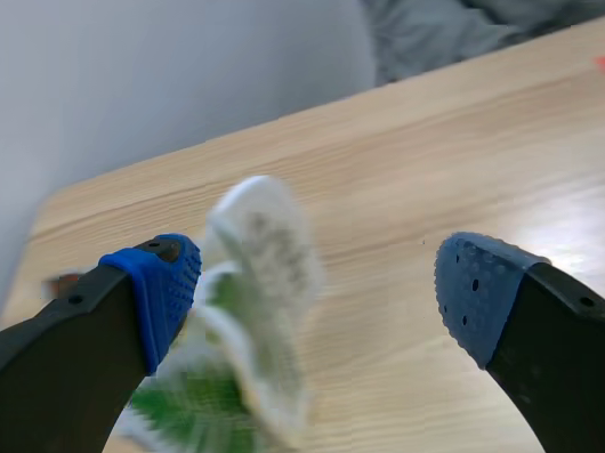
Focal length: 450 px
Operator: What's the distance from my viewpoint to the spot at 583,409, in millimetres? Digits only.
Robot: 83
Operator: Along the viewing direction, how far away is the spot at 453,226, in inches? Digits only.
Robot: 15.2
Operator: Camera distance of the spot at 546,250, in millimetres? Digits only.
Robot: 351
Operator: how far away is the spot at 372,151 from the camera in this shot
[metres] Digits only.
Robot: 0.466
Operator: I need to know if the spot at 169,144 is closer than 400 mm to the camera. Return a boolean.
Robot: false
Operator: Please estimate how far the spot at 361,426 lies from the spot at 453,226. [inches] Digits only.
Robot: 7.1
